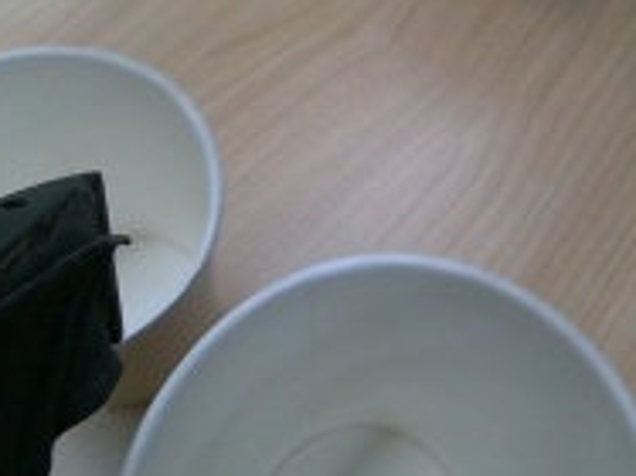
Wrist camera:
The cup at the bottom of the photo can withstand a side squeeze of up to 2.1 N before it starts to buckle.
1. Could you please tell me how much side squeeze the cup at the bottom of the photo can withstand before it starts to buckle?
It can withstand up to 2.1 N before it starts to buckle.
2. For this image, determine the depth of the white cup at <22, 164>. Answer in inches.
7.8 inches
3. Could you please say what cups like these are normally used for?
Holding drinks
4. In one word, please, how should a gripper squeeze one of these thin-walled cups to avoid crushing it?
Gently
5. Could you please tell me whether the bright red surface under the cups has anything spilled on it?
The surface is actually light brown with a wood grain, not bright red, and no spill is visible on it.
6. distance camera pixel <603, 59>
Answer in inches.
11.2 inches
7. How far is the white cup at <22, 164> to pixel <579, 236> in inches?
7.0 inches
